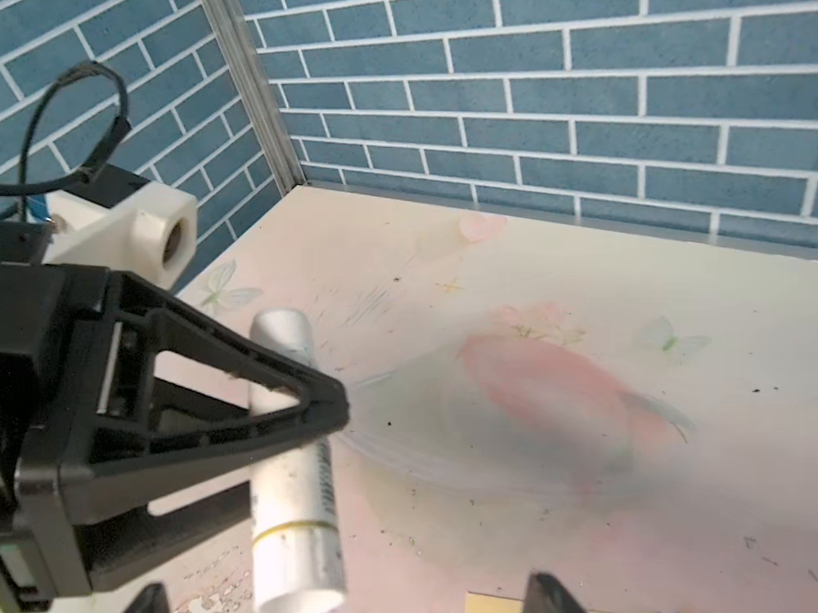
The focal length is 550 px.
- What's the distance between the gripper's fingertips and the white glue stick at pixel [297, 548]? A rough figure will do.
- 0.05 m away.
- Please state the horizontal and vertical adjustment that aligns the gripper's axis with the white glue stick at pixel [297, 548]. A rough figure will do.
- Move 0.01 m to the left and 0.04 m down.
